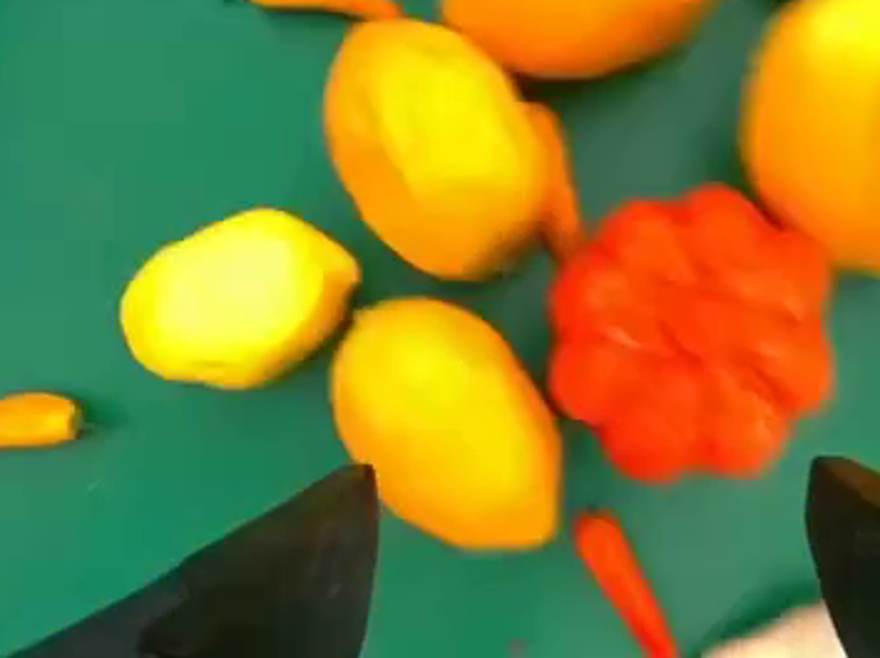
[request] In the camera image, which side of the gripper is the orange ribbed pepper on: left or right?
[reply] right
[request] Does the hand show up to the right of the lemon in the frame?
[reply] Yes
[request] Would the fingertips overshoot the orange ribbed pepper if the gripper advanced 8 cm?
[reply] No
